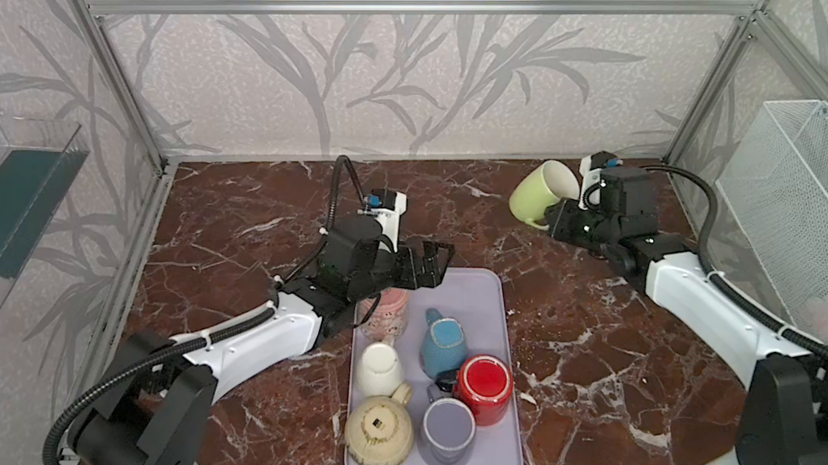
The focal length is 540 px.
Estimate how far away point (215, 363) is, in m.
0.49
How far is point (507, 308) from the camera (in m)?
0.99
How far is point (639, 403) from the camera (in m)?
0.89
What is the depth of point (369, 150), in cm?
126.8
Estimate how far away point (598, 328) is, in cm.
97.5
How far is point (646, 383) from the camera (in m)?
0.91
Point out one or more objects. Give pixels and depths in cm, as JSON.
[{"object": "blue mug", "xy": [444, 347], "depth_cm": 83.6}, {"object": "white mug", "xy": [379, 368], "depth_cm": 81.5}, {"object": "red mug", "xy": [484, 383], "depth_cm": 82.5}, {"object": "beige stoneware mug", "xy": [379, 428], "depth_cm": 77.1}, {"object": "lavender mug", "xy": [449, 424], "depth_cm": 77.9}]
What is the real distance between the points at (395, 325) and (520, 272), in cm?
28.8
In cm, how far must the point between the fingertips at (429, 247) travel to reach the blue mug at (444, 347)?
15.7
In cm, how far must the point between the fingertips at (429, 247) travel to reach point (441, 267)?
7.3
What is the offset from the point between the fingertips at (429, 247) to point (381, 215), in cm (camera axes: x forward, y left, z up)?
-8.4, 7.5, 5.2
